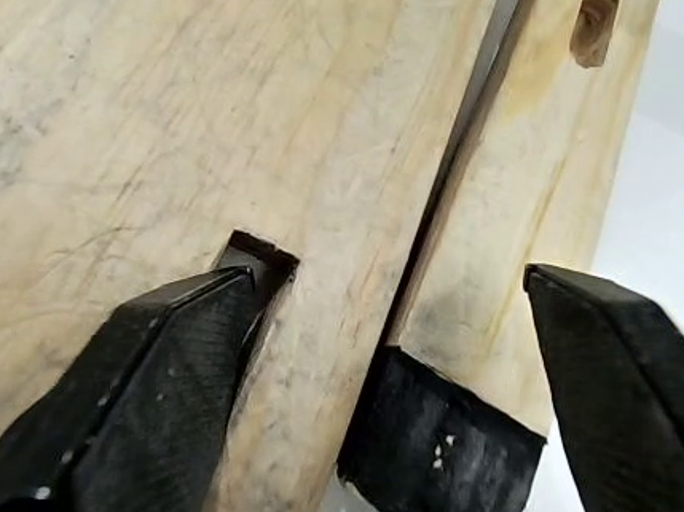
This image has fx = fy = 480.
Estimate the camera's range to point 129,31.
4.7 inches.
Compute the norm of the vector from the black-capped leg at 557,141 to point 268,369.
3.5 inches.
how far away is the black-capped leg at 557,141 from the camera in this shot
4.7 inches.
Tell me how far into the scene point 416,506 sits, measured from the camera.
3.4 inches.
